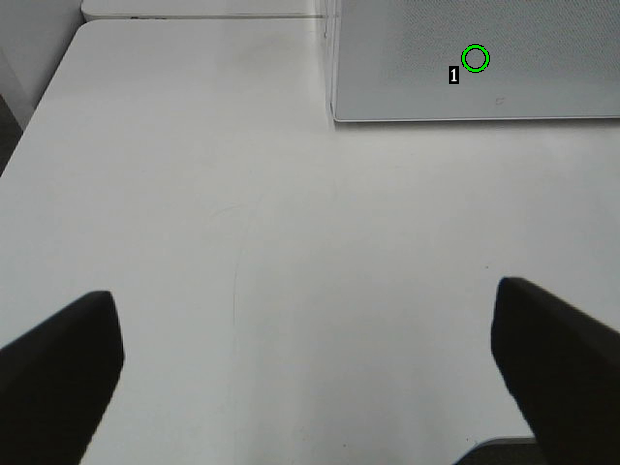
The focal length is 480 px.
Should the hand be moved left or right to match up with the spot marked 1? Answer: Right
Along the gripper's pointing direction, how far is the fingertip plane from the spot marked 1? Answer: ~39.7 cm
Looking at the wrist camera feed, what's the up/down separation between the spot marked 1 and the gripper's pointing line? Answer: Up: 4.4 cm
